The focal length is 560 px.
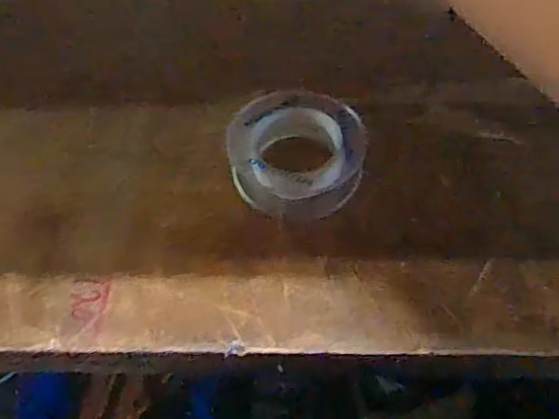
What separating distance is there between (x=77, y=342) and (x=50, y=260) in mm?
41

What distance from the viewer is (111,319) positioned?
225mm

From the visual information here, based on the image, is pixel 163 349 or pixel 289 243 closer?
pixel 163 349

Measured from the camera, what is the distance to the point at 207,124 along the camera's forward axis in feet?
0.929

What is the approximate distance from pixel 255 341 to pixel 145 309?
0.046m

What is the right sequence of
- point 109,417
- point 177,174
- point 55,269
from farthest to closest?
point 109,417, point 177,174, point 55,269

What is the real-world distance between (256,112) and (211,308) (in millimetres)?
91

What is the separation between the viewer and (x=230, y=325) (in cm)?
22.1

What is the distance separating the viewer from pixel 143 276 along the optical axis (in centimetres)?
23.5

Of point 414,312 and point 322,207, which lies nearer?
point 414,312

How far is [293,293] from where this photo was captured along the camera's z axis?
22.8 centimetres

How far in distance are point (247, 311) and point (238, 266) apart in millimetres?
21

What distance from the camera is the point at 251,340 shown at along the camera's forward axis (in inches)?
8.55

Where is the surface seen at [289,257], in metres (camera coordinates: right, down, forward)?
(0.005, 0.021, 0.238)

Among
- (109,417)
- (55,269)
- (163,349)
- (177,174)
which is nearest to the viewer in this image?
(163,349)

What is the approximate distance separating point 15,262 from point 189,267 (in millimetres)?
72

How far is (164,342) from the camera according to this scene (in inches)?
8.61

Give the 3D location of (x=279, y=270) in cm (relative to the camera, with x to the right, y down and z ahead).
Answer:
(0.0, 2.6, 23.4)

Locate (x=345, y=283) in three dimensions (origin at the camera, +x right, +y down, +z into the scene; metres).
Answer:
(0.027, 0.031, 0.230)

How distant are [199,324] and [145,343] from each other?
0.82 inches

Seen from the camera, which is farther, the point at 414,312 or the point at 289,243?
the point at 289,243

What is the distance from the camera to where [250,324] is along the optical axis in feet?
0.725

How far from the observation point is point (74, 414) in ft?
2.150
